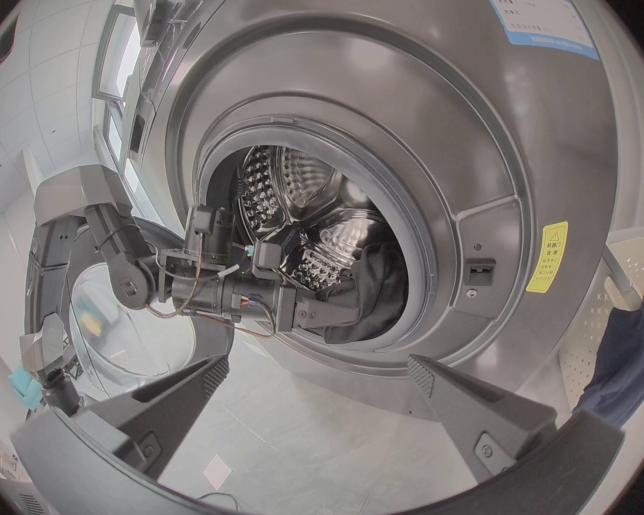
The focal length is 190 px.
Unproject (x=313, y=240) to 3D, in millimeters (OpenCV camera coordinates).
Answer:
(-26, -53, 598)

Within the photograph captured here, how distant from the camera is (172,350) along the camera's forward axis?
31.3 centimetres

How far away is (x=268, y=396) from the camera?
54.3cm

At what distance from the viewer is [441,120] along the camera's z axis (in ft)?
0.26

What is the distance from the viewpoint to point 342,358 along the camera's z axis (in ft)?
1.01

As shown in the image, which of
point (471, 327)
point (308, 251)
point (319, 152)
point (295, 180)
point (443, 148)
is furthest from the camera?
point (308, 251)

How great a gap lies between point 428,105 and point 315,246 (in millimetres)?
527

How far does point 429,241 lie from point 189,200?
1.043ft

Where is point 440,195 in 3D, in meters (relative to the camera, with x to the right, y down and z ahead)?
(0.075, -0.039, 0.107)

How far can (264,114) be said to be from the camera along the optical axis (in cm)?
12.4

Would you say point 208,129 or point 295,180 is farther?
point 295,180

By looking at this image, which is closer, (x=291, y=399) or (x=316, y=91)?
(x=316, y=91)

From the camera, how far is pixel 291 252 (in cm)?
55.4

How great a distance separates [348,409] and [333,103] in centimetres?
62.1

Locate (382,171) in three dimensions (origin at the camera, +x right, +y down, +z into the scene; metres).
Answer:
(0.038, -0.054, 0.112)

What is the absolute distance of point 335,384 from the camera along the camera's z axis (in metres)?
0.43

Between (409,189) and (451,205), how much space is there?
0.095ft

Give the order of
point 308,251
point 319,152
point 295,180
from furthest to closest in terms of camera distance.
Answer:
point 308,251, point 295,180, point 319,152

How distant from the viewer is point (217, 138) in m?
0.15

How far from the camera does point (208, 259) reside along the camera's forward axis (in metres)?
0.17

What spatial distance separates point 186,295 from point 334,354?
258 mm

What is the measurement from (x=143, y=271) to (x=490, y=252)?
291mm

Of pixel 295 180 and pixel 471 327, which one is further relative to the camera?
pixel 295 180
